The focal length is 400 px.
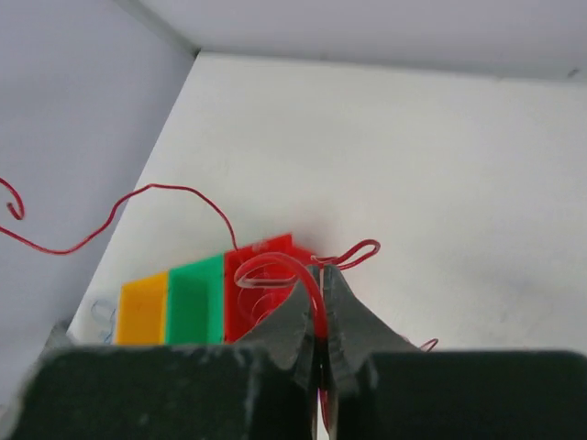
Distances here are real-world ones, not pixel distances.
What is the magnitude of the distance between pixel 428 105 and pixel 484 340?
0.314 metres

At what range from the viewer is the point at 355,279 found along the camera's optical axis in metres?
0.528

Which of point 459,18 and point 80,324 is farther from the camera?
point 80,324

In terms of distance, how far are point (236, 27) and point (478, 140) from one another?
52.7 cm

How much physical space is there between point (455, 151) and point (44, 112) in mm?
795

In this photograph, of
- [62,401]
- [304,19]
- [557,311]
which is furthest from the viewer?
[304,19]

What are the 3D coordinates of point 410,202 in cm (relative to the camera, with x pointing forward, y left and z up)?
(51.2, -15.5, 2.4)

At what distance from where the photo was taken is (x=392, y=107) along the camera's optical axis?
56.9 centimetres

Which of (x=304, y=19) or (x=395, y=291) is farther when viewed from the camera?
(x=304, y=19)

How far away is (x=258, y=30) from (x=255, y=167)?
0.268m

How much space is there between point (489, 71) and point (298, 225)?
33.9 cm

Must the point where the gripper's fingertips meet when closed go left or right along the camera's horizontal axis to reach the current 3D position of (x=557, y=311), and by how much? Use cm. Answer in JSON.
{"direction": "right", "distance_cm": 26.0}

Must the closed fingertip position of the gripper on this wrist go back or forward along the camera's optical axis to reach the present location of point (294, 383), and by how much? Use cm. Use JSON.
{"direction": "back", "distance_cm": 10.3}

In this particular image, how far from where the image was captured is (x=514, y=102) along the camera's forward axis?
46.8 centimetres

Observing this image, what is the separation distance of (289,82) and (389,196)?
311mm

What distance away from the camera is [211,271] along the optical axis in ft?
2.133

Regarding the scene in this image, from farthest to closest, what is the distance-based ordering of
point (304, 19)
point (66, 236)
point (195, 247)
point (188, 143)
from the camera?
point (66, 236), point (188, 143), point (195, 247), point (304, 19)

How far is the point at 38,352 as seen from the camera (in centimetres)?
97.3

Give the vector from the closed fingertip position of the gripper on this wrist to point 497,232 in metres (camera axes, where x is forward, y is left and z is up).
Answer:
(0.289, -0.224, 0.005)

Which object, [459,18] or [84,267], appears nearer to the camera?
[459,18]

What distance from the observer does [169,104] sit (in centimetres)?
101.2

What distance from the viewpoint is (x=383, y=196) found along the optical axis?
21.14 inches

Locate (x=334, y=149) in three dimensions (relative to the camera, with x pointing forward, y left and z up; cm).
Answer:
(60.9, -6.4, 10.8)

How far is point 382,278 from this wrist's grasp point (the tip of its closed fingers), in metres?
0.376

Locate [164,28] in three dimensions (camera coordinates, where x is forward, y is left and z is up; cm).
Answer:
(93.3, 29.3, 43.8)

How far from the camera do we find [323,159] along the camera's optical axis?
0.617 metres

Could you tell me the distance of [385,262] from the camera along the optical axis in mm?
509
